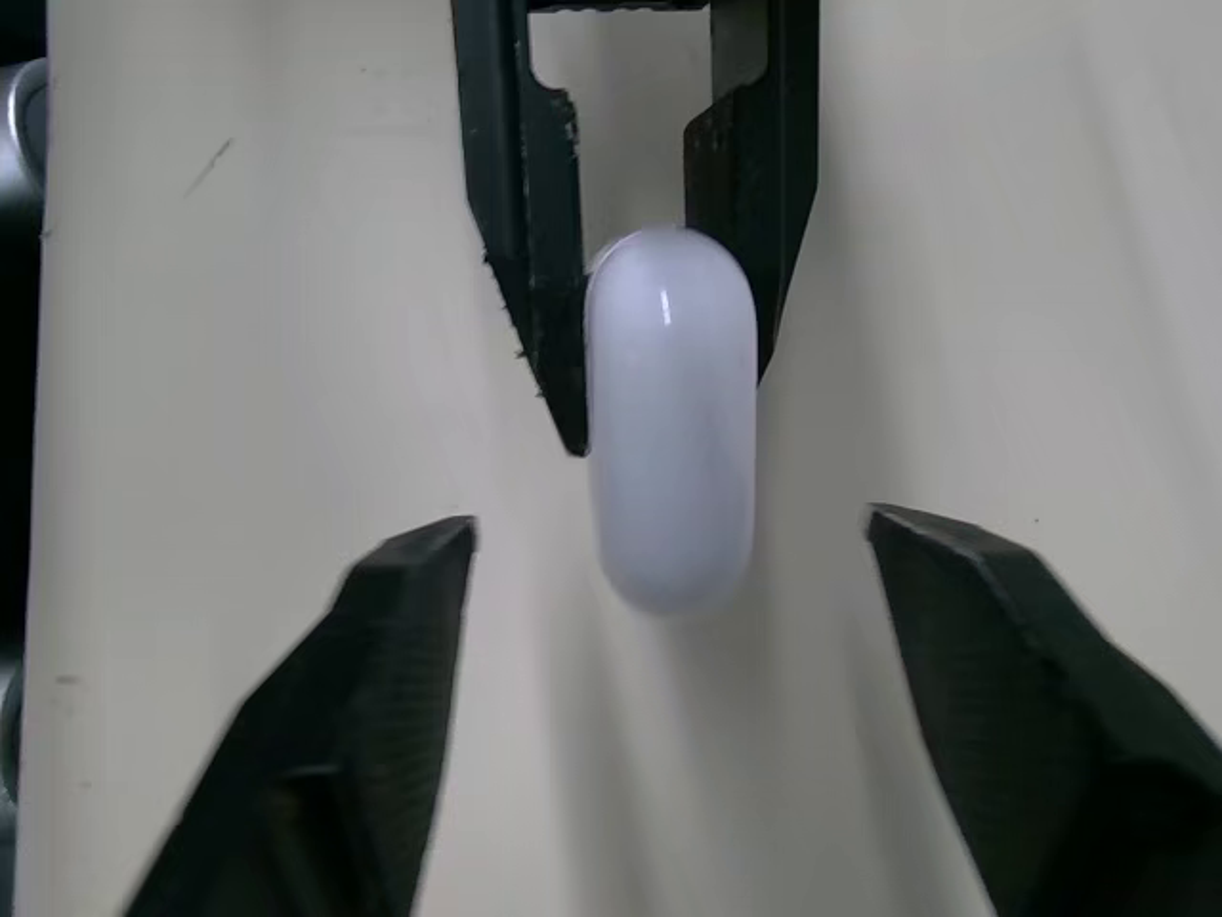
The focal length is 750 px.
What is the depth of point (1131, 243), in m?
0.20
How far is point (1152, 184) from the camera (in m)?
0.20
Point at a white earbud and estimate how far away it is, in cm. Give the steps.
Location: (673, 363)
Edges: (672, 230), (672, 614)
Apparent span = 614 − 230 = 384 px
Actual span ≈ 4.8 cm
Distance = focal length × actual span / apparent span = 750 × 4.8 / 384 = 9.4 cm
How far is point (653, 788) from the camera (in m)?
0.17
